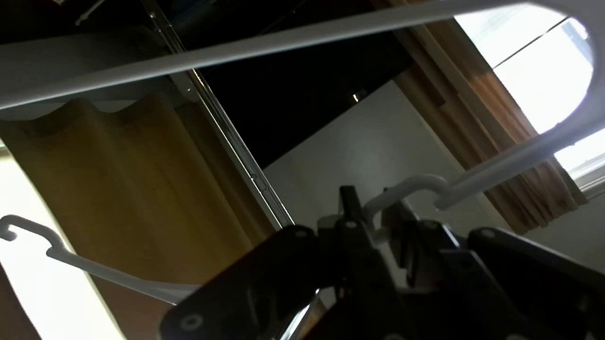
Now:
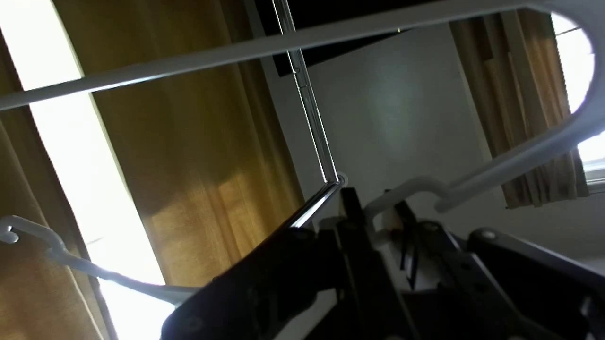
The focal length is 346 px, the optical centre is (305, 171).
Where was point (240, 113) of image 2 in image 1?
[225, 218]
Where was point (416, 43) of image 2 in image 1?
[373, 108]
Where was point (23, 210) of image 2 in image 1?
out of view
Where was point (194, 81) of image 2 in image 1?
[173, 200]
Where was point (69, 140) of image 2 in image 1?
[54, 298]
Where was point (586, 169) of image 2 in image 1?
[574, 177]
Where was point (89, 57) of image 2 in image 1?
[65, 208]
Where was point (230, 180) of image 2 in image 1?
hidden
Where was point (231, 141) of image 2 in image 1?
[222, 248]
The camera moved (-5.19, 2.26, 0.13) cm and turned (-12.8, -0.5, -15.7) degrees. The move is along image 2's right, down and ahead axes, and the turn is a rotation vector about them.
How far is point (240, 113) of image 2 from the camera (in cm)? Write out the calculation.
Same point in image 1: (225, 218)
Lens distortion: small
Corrected for the turn = (225, 218) rotated by (12.8, 0.5, 15.7) degrees = (229, 118)
Disparity in x = 229 − 240 = -11 px
Pixels from centre = 229 − 305 = -76 px
Depth = (focal length × move right − pixels from centre × move ahead) / disparity = (346 × (-5.19) − (-76) × 0.13) / (-11) = (-1795.74 − (-9.88)) / (-11) = -1785.86 / (-11) = 162.4 cm
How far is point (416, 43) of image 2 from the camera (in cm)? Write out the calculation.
Same point in image 1: (373, 108)
Lens distortion: small
Corrected for the turn = (373, 108) rotated by (12.8, 0.5, 15.7) degrees = (407, 47)
Disparity in x = 407 − 416 = -9 px, too small to triangulate
Depth ≈ 215.4 cm
